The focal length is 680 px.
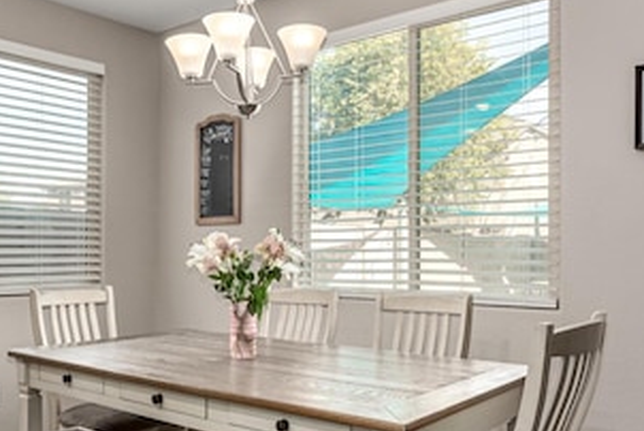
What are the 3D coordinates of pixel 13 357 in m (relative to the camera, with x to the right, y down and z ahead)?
(-1.16, 0.53, 2.45)

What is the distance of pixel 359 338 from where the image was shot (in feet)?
11.8

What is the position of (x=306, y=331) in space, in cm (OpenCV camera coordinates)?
(-8, 53, 309)

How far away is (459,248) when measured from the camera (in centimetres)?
332

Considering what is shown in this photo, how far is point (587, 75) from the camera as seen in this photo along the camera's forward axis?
9.83 ft

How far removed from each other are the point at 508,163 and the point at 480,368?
125 centimetres

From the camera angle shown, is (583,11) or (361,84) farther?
(361,84)

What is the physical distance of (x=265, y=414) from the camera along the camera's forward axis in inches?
70.9

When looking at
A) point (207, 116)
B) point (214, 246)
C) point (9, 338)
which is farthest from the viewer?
point (207, 116)

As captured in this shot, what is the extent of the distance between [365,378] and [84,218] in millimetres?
2734

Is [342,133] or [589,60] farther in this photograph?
[342,133]

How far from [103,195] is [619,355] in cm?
306

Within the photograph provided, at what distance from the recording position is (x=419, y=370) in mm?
2206

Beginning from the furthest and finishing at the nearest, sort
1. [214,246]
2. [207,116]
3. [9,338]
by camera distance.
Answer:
[207,116]
[9,338]
[214,246]

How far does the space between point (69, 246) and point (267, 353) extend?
6.81ft

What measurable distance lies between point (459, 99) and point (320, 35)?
1.15 meters

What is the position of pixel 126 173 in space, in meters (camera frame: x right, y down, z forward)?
(-1.30, -0.27, 4.45)

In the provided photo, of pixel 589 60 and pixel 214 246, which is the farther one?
pixel 589 60

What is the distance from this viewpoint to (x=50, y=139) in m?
4.02

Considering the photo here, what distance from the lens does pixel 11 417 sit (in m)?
3.71

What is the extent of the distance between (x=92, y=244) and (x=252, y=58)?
2227 mm

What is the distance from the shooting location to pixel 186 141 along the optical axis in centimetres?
453

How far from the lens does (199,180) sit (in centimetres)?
442
